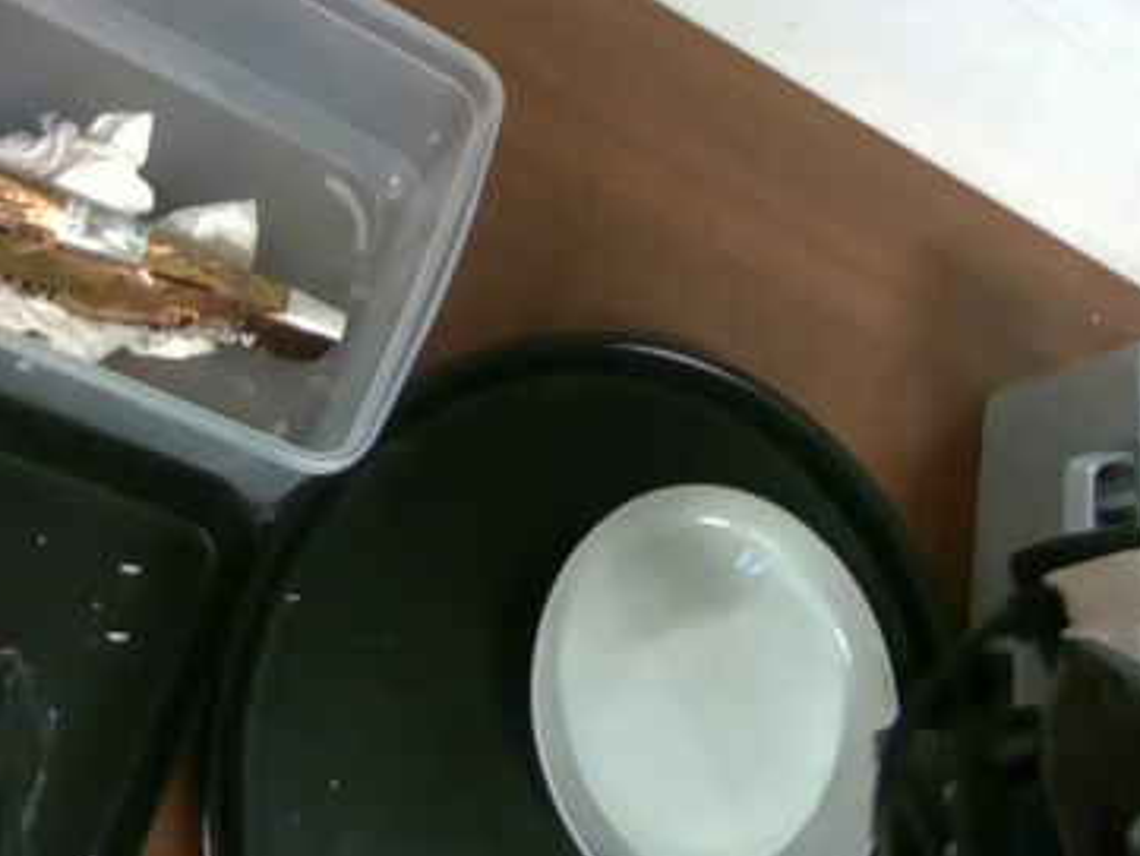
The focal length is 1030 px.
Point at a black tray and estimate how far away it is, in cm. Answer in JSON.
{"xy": [30, 516], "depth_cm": 37.4}
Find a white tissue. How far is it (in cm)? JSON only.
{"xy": [86, 162], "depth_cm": 38.1}
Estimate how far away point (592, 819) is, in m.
0.422
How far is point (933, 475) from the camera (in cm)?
58.4
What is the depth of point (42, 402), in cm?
36.6
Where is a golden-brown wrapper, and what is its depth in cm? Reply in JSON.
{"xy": [80, 254], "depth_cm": 37.1}
